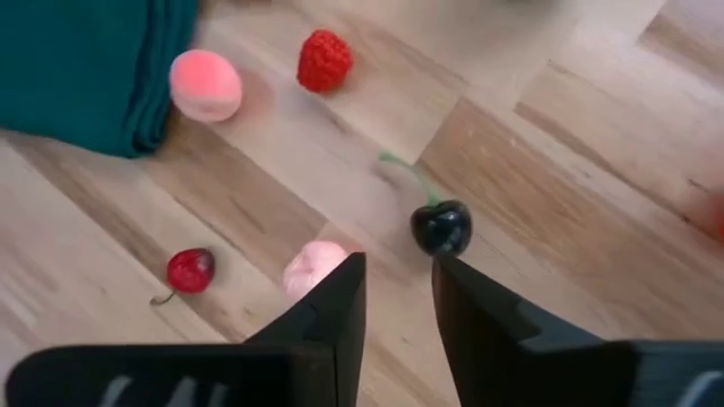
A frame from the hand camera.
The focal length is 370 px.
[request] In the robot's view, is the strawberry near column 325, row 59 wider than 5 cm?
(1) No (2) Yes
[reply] (1)
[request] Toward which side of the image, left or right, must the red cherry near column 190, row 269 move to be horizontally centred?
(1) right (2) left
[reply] (1)
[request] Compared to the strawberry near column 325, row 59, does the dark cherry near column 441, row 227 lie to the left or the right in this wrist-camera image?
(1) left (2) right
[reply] (2)
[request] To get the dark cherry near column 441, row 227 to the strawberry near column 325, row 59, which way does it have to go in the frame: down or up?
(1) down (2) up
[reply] (2)
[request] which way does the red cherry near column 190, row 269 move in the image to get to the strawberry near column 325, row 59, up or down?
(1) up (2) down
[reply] (1)
